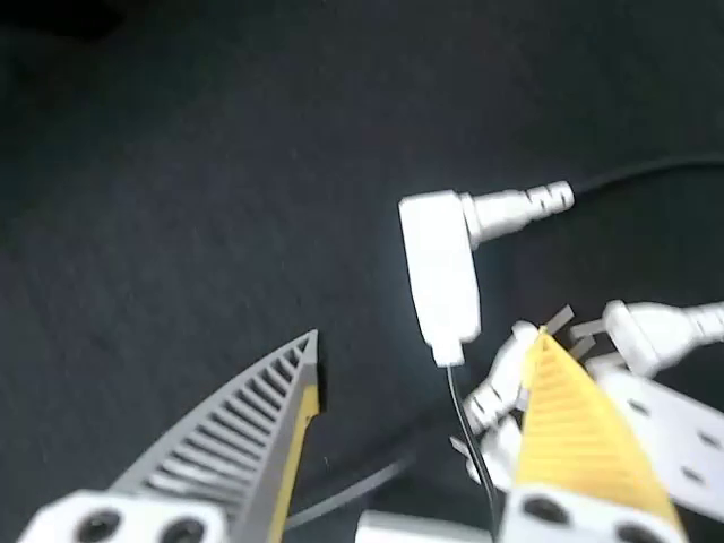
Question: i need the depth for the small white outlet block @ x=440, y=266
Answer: 6.5 inches.

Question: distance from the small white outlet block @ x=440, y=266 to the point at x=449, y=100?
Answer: 2.6 inches.

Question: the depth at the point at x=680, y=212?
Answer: 6.7 inches.

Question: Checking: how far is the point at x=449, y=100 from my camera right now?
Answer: 7.5 inches.

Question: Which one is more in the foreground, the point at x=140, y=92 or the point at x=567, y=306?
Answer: The point at x=567, y=306.

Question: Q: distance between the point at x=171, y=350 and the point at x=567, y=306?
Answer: 5.9 inches.

